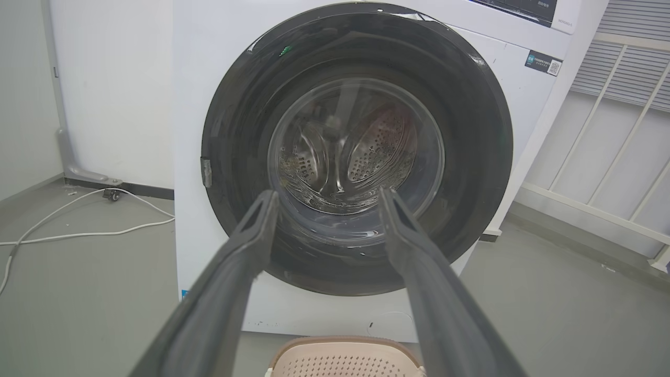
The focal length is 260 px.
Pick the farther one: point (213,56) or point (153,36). point (153,36)
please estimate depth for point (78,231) 32.3 inches
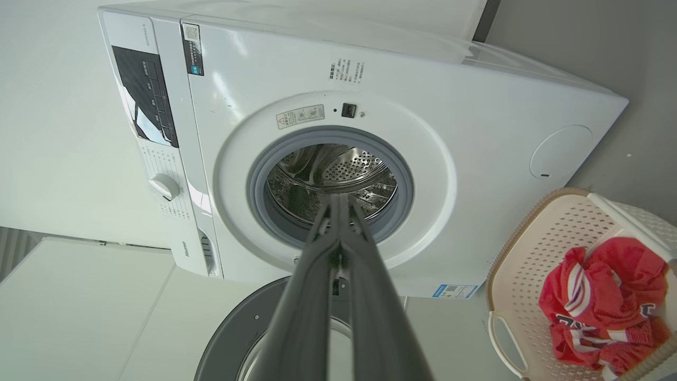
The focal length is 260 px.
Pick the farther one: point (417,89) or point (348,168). point (348,168)
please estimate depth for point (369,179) 37.0 inches
